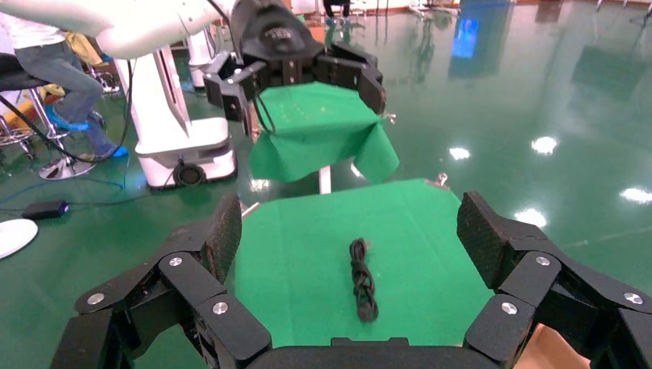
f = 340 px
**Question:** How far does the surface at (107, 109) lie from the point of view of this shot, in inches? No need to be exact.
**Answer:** about 111 inches

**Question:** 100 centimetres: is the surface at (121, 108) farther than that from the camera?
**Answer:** yes

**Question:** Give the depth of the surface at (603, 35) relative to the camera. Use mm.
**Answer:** about 4037 millimetres

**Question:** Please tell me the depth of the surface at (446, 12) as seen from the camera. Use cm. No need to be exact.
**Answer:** about 522 centimetres

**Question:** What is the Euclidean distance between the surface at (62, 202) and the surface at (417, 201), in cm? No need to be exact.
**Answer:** about 184 centimetres

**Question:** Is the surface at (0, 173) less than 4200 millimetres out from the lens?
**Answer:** yes

